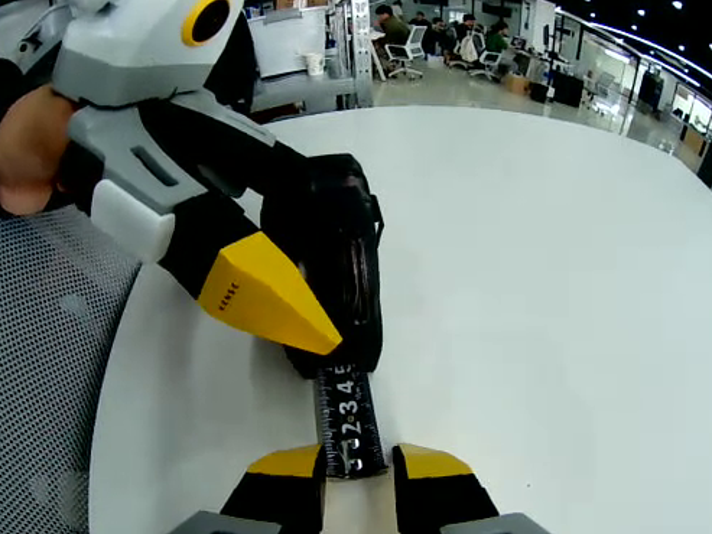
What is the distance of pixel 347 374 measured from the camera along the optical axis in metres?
0.122

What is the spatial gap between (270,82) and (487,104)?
254.6 cm

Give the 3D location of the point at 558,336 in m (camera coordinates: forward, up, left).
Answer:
(0.147, -0.037, -0.119)

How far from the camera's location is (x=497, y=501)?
9.2 centimetres

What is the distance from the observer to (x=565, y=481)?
9.1 cm

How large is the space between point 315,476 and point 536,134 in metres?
0.493

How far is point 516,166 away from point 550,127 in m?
0.246

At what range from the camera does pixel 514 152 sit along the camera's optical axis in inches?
12.59

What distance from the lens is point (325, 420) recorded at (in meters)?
0.110

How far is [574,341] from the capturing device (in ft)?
0.473

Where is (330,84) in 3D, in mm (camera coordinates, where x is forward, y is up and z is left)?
(816, 563, 75)

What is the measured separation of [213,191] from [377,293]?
2.86 inches

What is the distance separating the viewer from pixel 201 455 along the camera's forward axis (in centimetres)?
11.4

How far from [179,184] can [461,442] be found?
15.2cm

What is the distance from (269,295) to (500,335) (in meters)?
0.126

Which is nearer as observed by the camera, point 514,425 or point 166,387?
point 514,425

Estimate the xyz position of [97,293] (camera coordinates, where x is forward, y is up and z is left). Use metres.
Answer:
(0.183, -0.014, 0.211)

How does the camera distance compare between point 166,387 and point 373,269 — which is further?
point 166,387

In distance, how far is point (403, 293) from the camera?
0.580ft

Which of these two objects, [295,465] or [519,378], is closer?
[295,465]

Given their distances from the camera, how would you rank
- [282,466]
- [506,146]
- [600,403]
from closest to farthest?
1. [282,466]
2. [600,403]
3. [506,146]

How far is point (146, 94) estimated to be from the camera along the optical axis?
94 millimetres

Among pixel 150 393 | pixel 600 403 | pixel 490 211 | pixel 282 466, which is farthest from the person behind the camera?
pixel 490 211
